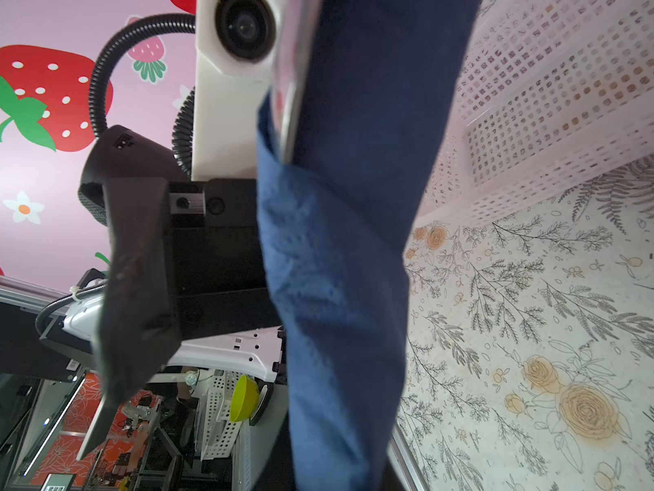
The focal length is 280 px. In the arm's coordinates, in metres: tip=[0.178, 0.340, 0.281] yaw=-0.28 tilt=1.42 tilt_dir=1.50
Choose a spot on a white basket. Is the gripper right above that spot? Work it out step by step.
White basket: at (590, 82)
Where the gripper would land: (632, 483)
Error right in the picture: about 0.194 m, ignoring height (the point only appears left of the landing spot because of the viewpoint)
Error up in the picture: about 0.317 m
Picture right, in the arm's axes = (cos(yaw), sin(yaw)) = (cos(-0.28), sin(-0.28)) = (0.961, -0.276)
Picture up, in the arm's axes = (-sin(yaw), cos(yaw)) = (0.276, 0.961)
Move = error right * picture right + error up * picture up = 0.194 * (0.961, -0.276) + 0.317 * (0.276, 0.961) = (0.274, 0.251) m
Goal = tip + move = (0.178, 0.340) + (0.274, 0.251) = (0.452, 0.591) m
Length of the move = sqrt(0.274^2 + 0.251^2) = 0.372 m
Lined up (within 0.02 m)? 0.372 >= 0.02, so no
